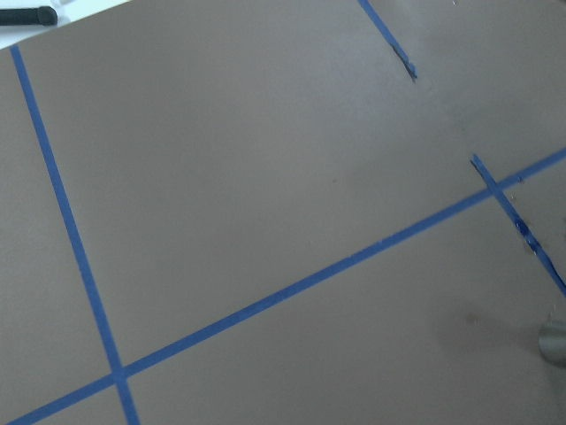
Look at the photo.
Checking the surface at x=32, y=109 against the surface at x=104, y=399, the one with less depth is the surface at x=104, y=399.
The estimated depth of the surface at x=421, y=283 from the camera is 15.4 inches.
The 3D distance between the surface at x=63, y=114 and the surface at x=421, y=283 comes to 16.5 inches.
In this image, the depth of the surface at x=63, y=114 is roughly 17.8 inches.
